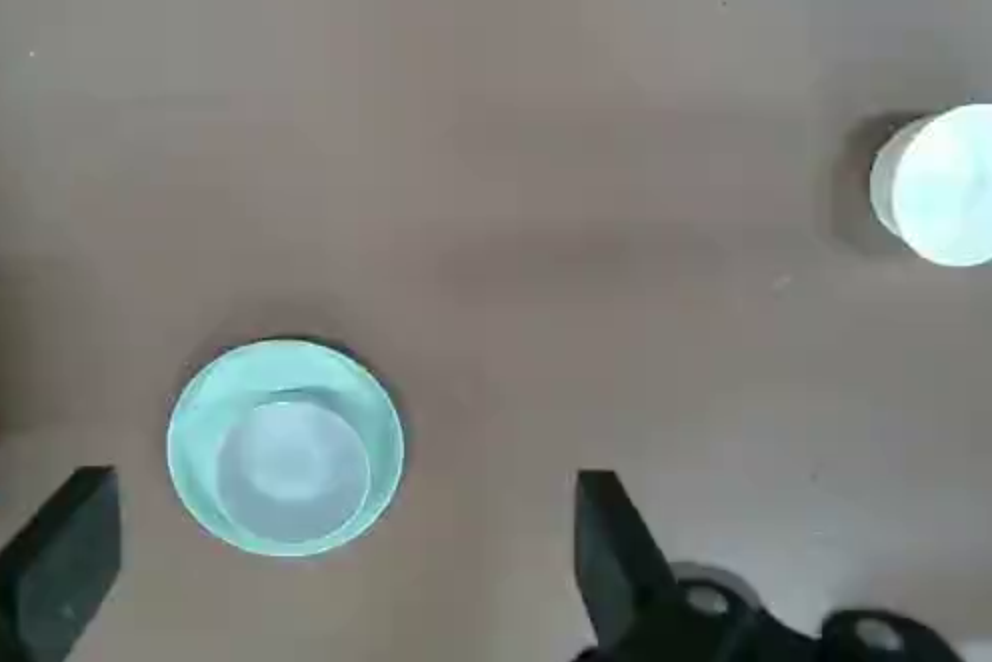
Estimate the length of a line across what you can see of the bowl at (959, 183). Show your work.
True size ≈ 11.9 cm
Edges: (950, 109), (950, 267)
Size in pixels = 267 - 109 = 158 px
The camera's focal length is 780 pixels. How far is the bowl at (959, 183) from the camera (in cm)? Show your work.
Distance = focal length × true size / size in pixels = 780 × 11.9 / 158 = 58.7 cm
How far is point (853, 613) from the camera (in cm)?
9.3
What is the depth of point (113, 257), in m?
0.596
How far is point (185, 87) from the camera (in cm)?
57.3
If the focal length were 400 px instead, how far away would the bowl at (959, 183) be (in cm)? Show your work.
Distance = focal length × true size / size in pixels = 400 × 11.9 / 158 = 30.1 cm
